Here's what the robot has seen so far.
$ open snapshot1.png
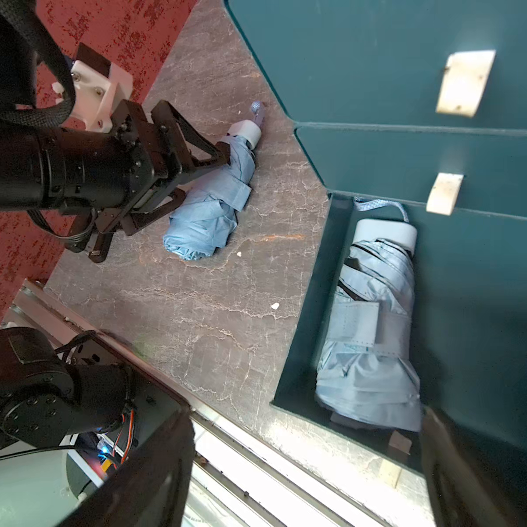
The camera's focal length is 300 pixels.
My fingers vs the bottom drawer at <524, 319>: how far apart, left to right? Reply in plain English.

Roughly 17.2 cm right for the bottom drawer at <524, 319>.

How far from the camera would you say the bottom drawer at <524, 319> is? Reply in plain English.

23.1 cm.

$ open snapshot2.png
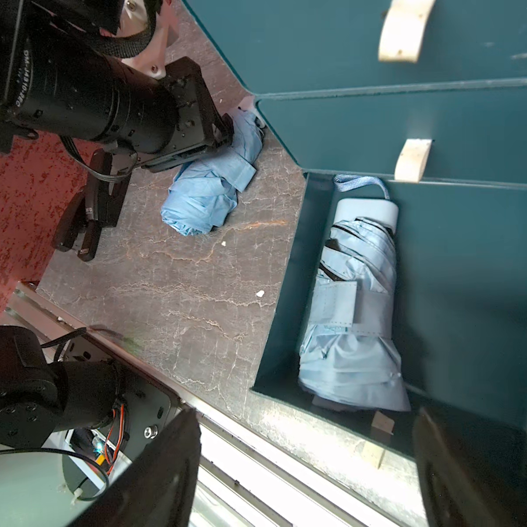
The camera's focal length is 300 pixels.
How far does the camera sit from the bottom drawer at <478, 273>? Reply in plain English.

Somewhere near 23.6 cm.

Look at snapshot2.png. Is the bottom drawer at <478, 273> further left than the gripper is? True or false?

False

